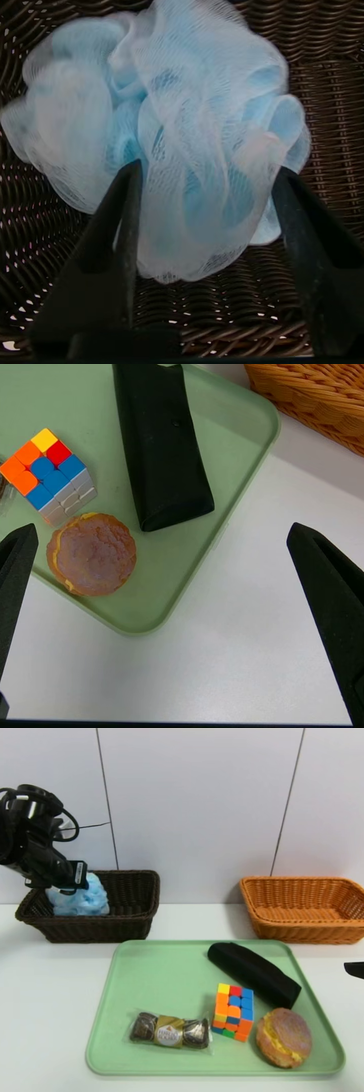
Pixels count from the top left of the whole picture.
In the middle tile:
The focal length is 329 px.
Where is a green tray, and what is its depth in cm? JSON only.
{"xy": [171, 586], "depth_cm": 30.5}
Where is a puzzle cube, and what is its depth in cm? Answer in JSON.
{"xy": [50, 473], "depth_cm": 27.7}
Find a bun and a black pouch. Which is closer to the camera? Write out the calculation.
Bun: pixel (90, 554), depth: about 25.6 cm
Black pouch: pixel (160, 444), depth: about 29.4 cm
Depths: 25.6 < 29.4
Answer: bun
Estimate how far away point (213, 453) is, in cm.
32.9
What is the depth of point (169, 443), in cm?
29.6
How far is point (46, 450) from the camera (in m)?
0.28
